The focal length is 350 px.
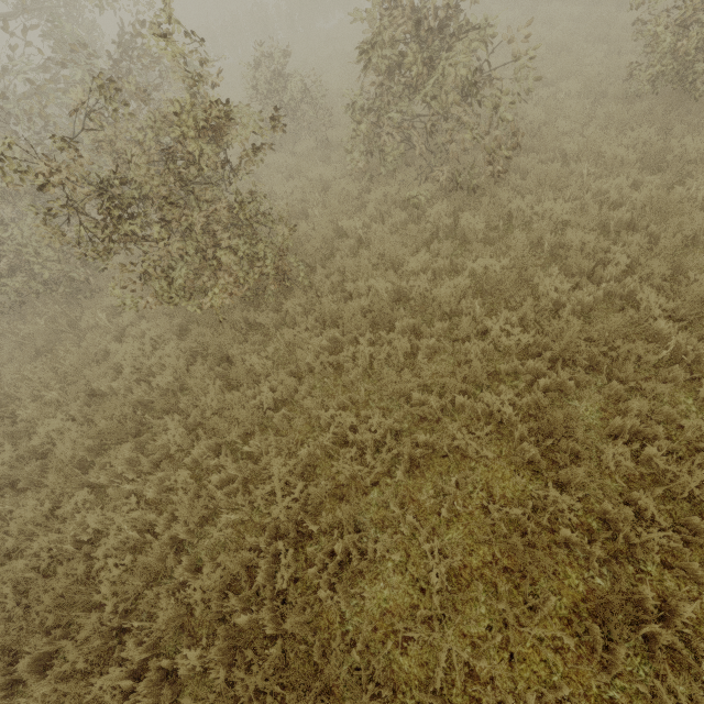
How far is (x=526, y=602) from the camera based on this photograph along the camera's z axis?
12.1 ft

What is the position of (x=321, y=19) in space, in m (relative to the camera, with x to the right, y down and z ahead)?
(-1.78, -19.53, 20.66)

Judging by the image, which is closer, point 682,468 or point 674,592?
point 674,592

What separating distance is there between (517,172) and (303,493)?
7.90m

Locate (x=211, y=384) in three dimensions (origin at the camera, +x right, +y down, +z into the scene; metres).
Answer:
(-2.29, 0.53, 5.76)

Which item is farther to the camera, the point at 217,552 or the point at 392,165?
the point at 392,165

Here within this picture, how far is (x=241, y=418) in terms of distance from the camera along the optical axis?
537cm

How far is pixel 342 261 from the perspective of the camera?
7020 millimetres

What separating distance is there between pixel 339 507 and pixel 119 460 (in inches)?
139

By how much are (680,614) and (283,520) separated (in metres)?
4.15

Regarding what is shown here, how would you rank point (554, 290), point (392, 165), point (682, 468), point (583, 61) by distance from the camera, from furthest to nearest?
point (583, 61) → point (392, 165) → point (554, 290) → point (682, 468)

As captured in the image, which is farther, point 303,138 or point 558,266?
point 303,138

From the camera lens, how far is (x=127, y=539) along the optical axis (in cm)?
502

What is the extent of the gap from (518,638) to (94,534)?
5.72 metres

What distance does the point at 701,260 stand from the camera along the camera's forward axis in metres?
5.44

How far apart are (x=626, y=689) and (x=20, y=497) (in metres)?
8.21

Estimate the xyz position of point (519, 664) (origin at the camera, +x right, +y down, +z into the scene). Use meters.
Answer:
(1.64, 3.05, 3.43)

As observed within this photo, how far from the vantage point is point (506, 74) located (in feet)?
33.7

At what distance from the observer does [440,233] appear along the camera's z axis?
689 cm

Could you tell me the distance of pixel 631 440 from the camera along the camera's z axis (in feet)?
14.1

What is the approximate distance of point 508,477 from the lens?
14.4 ft

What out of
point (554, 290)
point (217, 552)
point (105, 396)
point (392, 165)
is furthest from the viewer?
point (392, 165)

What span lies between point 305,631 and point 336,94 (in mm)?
14151
